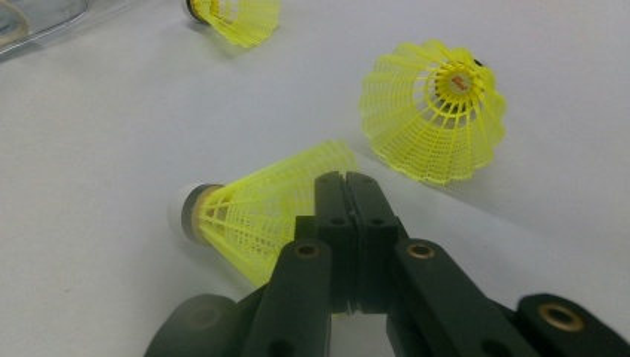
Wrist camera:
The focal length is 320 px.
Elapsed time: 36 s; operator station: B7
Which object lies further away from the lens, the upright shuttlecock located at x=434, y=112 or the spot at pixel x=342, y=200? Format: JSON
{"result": "upright shuttlecock located at x=434, y=112"}
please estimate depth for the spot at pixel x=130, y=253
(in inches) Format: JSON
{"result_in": 5.9}
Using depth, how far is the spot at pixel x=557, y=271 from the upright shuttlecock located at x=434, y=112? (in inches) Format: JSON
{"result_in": 3.8}
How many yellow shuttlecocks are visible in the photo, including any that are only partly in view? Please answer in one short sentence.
Three yellow shuttlecocks are visible.
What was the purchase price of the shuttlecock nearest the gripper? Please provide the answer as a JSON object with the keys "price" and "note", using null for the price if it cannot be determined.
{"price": null, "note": "The purchase price cannot be determined from the photo."}
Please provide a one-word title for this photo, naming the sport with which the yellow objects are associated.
Badminton
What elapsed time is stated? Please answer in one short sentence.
The stated elapsed time is 36 seconds.
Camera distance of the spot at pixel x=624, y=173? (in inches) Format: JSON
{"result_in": 6.1}
